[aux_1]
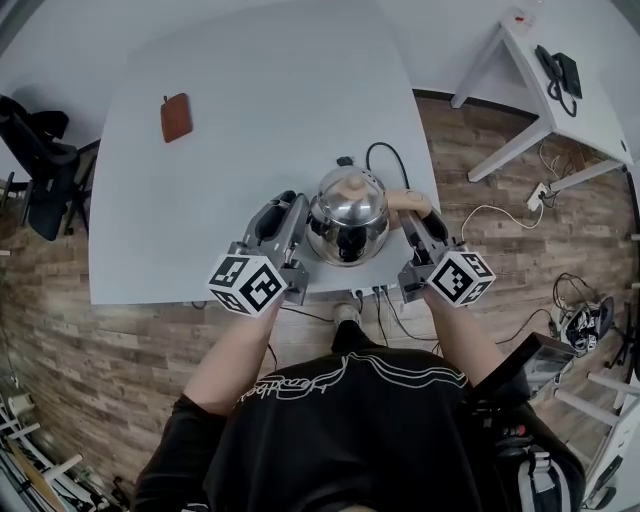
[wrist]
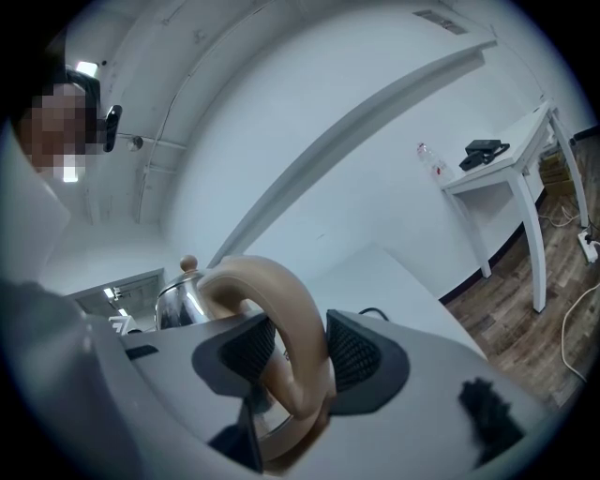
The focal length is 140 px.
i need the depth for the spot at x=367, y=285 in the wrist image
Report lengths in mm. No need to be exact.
Approx. 366 mm.

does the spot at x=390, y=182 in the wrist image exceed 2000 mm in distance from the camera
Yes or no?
No.

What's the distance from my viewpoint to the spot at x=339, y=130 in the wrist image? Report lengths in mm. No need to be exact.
Approx. 800 mm.

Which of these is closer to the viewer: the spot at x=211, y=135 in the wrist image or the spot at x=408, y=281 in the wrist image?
The spot at x=408, y=281 in the wrist image.

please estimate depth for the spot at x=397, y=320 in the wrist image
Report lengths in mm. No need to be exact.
Approx. 176 mm.

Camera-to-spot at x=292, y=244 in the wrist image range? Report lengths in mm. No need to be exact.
Approx. 1109 mm.

